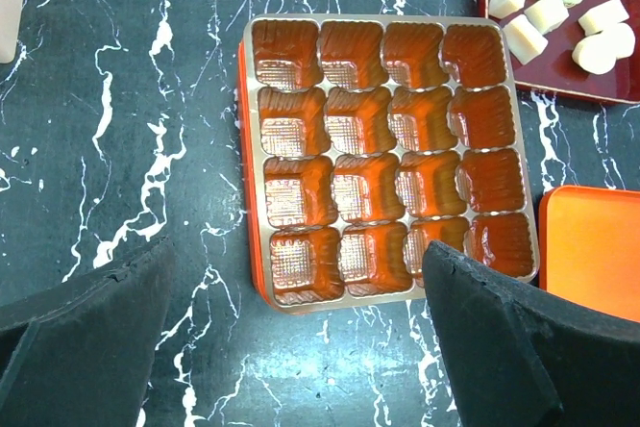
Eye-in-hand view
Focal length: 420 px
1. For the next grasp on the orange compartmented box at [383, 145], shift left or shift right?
From what I can see, right.
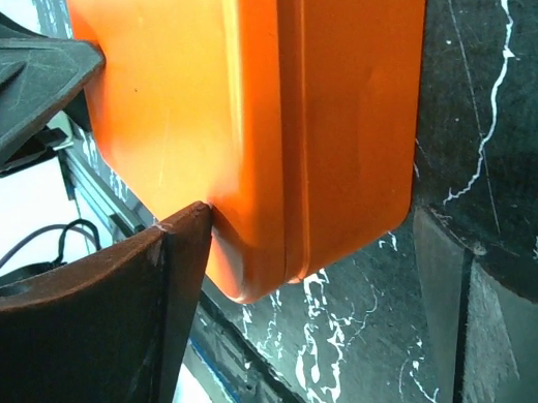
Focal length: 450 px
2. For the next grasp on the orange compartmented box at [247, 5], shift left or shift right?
From what I can see, left.
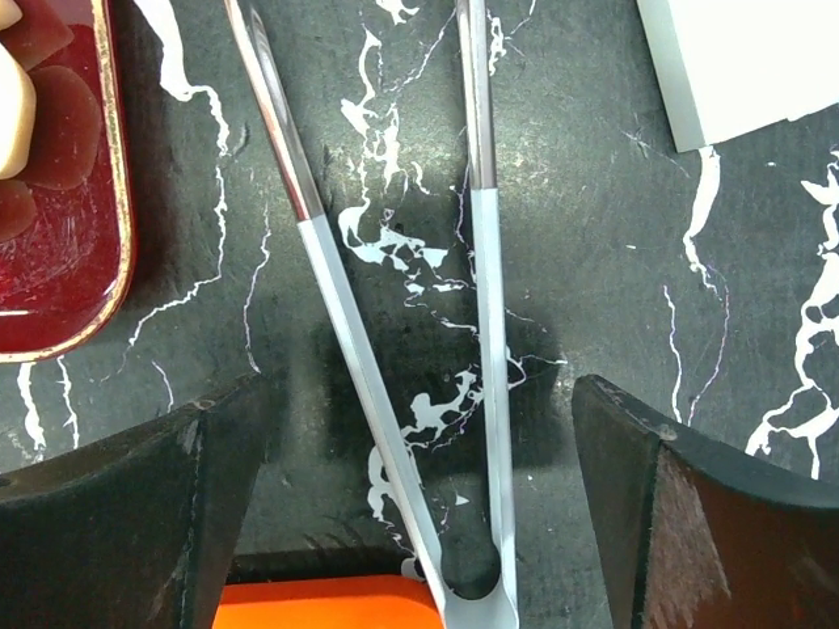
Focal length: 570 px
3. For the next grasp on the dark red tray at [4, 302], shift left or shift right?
From what I can see, left.
